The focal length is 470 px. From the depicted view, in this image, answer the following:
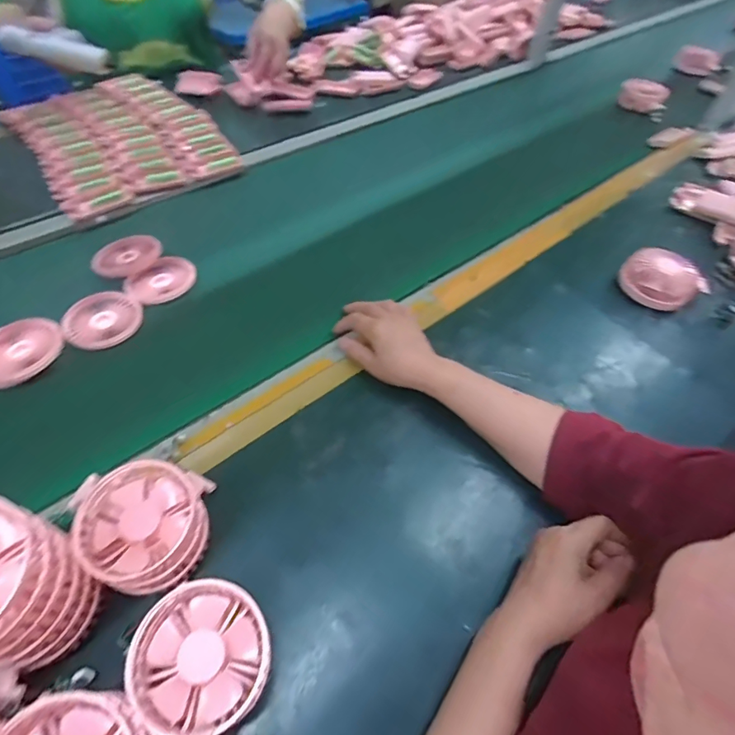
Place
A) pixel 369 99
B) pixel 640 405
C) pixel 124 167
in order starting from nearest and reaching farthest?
pixel 640 405 → pixel 124 167 → pixel 369 99

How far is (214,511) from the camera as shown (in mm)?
438

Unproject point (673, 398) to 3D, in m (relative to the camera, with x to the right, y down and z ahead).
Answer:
(0.363, 0.035, 0.574)

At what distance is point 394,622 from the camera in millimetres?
421

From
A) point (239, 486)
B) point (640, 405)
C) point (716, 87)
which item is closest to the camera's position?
point (239, 486)

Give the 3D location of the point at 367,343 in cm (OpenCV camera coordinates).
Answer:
(-0.1, -2.9, 54.5)

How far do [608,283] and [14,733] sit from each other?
750 mm

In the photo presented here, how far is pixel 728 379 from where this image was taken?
0.612 meters

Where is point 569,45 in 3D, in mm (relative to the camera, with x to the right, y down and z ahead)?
(553, -884, 1260)

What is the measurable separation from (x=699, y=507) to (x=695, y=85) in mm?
1335

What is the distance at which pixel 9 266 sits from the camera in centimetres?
61.3

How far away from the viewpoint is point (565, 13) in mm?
1329

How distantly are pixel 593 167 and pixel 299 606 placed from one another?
3.038ft

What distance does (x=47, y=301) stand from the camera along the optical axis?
0.608 meters

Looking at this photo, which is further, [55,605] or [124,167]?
[124,167]

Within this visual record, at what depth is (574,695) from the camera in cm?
29.0

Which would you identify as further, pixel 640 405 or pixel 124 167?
pixel 124 167

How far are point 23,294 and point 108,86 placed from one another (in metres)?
0.612

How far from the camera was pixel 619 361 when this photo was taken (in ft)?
1.941

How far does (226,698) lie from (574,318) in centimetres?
56.0

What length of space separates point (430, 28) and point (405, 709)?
1.377 m

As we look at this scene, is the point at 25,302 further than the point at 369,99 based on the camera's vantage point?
No

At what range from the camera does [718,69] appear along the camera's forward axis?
3.832 ft
